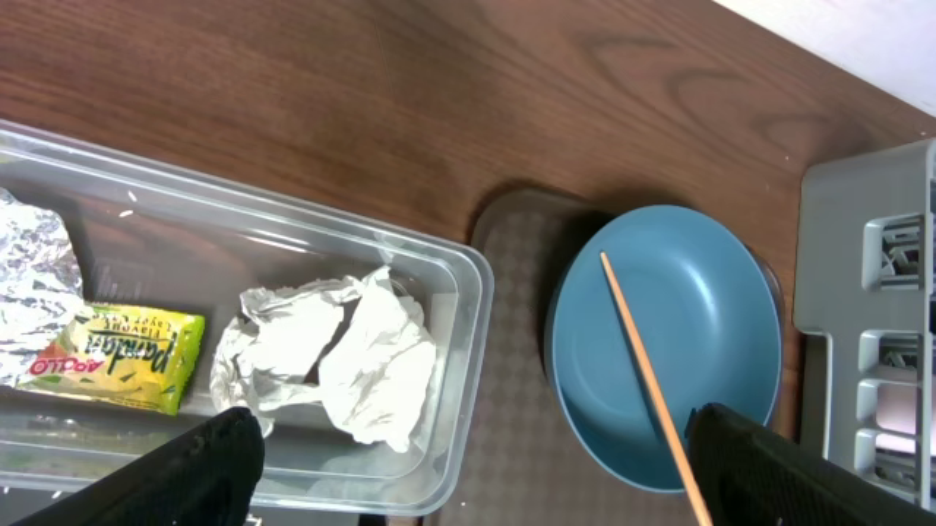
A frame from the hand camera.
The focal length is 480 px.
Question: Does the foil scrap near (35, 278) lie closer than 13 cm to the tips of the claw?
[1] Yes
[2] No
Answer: 2

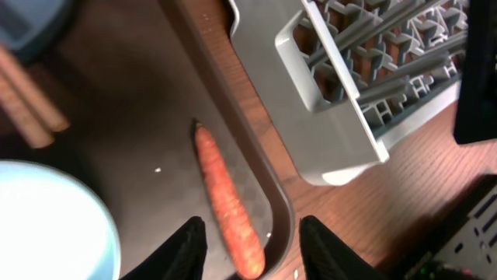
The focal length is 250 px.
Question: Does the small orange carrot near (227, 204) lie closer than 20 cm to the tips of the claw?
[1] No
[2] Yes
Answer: 2

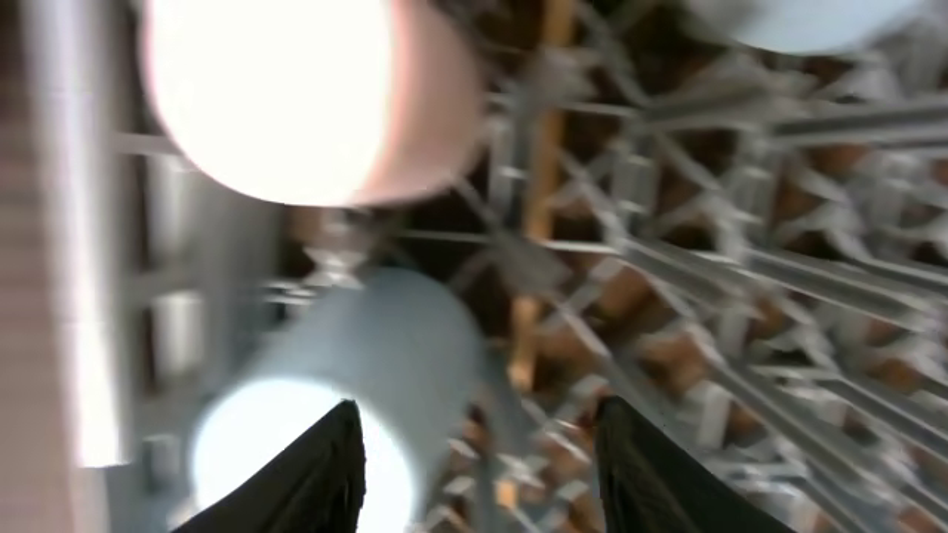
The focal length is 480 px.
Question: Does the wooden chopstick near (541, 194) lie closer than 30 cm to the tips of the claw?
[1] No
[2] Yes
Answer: 2

